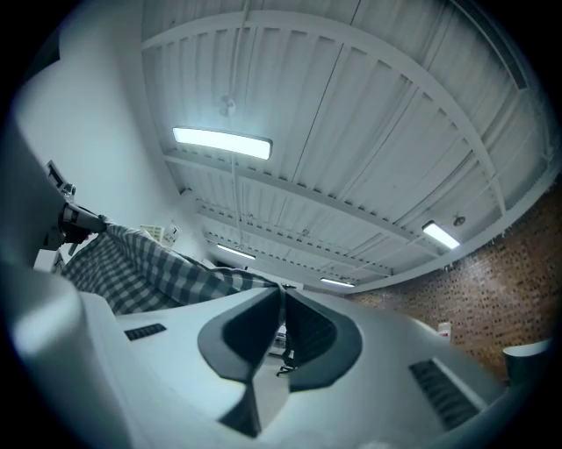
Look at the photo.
Prompt: Tell me how far into the scene pixel column 210, row 225 sits, measured from the camera.
A: 3.64m
B: 1.78m
Response: A

Prompt: How far is pixel column 210, row 225 to pixel column 284, row 151?
A: 3.26m
B: 1.99m
Response: A

Prompt: Depth ordering question: pixel column 284, row 151 in front of pixel column 387, row 255 relative to the camera?
A: No
B: Yes
Response: B

Prompt: What's the depth to pixel column 339, row 290?
A: 8.45m
B: 4.70m
Response: B

